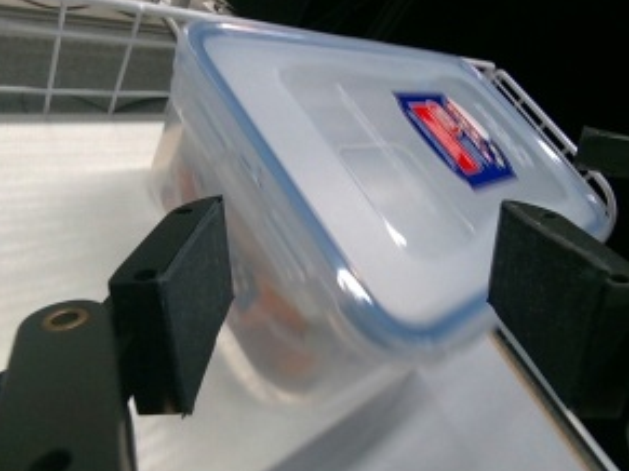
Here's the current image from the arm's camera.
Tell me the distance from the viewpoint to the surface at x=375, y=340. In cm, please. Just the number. 11.4
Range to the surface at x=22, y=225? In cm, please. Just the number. 35.0
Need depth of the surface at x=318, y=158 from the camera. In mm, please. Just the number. 137
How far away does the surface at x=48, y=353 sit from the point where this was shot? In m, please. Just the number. 0.067
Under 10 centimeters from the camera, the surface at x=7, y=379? Yes
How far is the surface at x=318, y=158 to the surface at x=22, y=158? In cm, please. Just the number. 34.6
